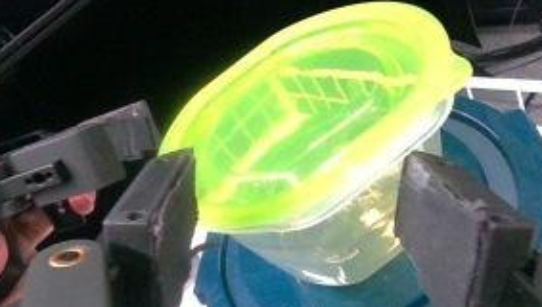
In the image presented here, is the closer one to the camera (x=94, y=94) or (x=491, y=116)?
(x=491, y=116)

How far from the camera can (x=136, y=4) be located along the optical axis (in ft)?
3.569

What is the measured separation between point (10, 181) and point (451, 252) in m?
0.166

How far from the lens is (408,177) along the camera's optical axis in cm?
9.5

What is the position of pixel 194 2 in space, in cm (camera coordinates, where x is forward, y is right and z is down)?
(118.7, -21.9, -42.8)

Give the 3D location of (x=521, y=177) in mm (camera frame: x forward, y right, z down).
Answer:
(148, 88, 8)

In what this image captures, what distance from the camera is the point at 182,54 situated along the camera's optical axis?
3.970 ft

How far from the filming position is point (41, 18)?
3.140ft

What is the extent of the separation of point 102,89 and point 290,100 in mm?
1033

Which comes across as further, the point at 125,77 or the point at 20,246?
the point at 125,77

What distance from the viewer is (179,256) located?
0.285 ft

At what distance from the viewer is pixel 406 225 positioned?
0.096 m

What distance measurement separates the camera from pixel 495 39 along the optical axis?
62.53 inches

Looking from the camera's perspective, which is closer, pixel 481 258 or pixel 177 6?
pixel 481 258

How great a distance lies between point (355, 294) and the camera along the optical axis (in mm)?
146

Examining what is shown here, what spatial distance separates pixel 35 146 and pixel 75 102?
99.6cm

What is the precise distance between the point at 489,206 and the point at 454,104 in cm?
12.6

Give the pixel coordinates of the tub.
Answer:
(339, 240)
